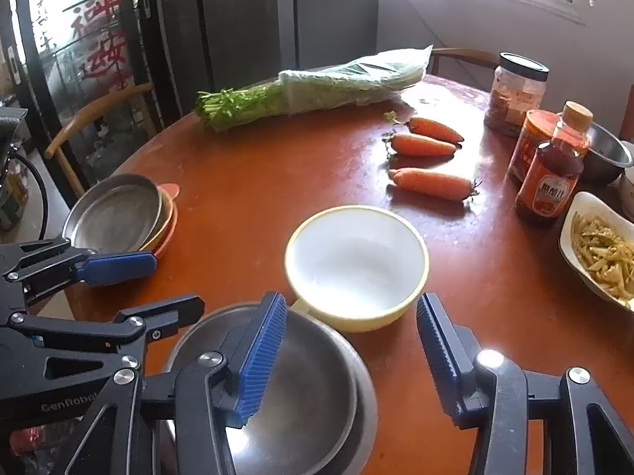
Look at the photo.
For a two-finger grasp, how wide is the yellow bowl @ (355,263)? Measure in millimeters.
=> around 111 mm
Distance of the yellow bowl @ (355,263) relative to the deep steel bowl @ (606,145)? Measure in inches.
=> around 20.5 in
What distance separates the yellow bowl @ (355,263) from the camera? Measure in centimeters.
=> around 28.5 cm
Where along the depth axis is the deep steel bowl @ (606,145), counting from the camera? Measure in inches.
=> around 16.7 in
